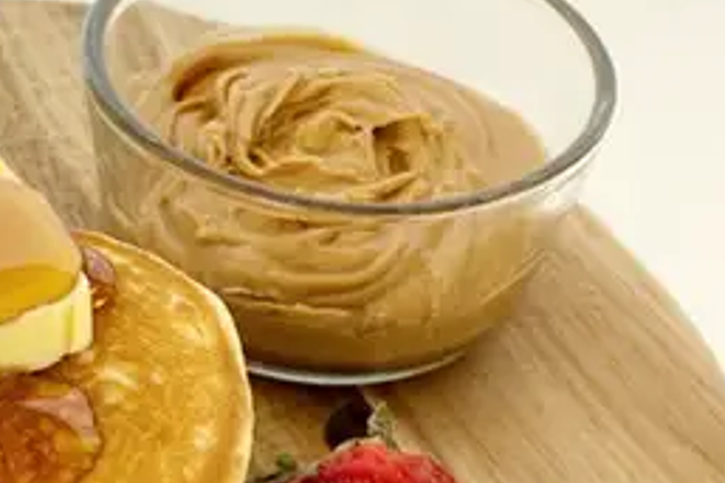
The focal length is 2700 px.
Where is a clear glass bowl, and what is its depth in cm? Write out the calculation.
Position in the image: (323, 238)
Edges: (86, 57), (571, 204)
Apparent span = √((571 − 86)² + (204 − 57)²) = 507 px
True span ≈ 8.4 cm
Depth = focal length × true span / apparent span = 2700 × 8.4 / 507 = 44.7 cm
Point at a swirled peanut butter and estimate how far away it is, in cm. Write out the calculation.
Position in the image: (339, 156)
Edges: (142, 105), (520, 281)
Apparent span = √((520 − 142)² + (281 − 105)²) = 417 px
True span ≈ 6.8 cm
Depth = focal length × true span / apparent span = 2700 × 6.8 / 417 = 44.0 cm
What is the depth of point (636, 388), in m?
0.443
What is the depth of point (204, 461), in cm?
37.4
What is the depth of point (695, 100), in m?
0.560
